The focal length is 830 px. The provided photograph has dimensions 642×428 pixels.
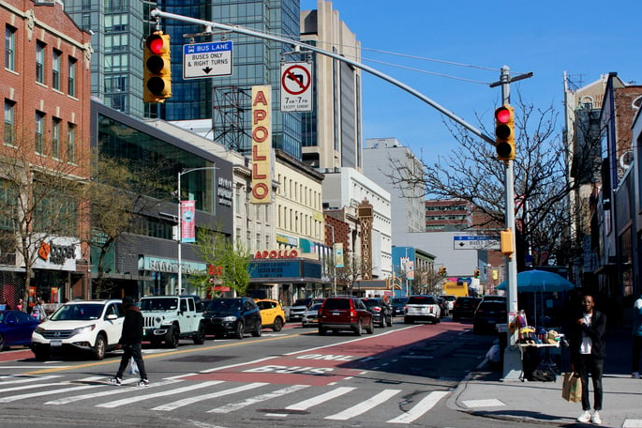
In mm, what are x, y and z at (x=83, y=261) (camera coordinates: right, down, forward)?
(-13309, 2656, 46390)

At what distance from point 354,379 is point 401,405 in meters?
4.33

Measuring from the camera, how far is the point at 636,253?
45.0 m

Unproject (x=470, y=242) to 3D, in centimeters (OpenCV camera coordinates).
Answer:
(874, 167, 4831)

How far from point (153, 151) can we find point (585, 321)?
159 ft

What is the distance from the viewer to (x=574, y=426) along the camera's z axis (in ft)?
39.7

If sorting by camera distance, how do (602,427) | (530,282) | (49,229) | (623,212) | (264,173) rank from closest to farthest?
(602,427) → (530,282) → (49,229) → (623,212) → (264,173)

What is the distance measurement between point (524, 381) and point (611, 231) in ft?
161

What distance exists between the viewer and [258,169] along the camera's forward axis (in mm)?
71463

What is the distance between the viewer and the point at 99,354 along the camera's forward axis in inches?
912

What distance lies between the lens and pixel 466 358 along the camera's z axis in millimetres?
26175

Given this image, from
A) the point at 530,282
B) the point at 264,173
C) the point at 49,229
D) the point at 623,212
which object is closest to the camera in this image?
the point at 530,282

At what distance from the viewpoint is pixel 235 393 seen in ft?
51.0

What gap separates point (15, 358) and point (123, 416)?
562 inches

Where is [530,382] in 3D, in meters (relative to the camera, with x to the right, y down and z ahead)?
(4.41, 3.53, 17.41)

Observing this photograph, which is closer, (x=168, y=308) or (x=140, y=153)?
(x=168, y=308)

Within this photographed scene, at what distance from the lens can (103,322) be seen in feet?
77.7

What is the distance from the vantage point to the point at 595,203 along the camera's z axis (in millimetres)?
79540

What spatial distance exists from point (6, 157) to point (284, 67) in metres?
18.7

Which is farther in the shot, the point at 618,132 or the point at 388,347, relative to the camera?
the point at 618,132

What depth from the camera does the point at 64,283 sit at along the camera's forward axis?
45355mm

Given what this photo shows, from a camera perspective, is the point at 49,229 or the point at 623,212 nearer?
the point at 49,229

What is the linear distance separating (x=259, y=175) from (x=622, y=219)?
1205 inches
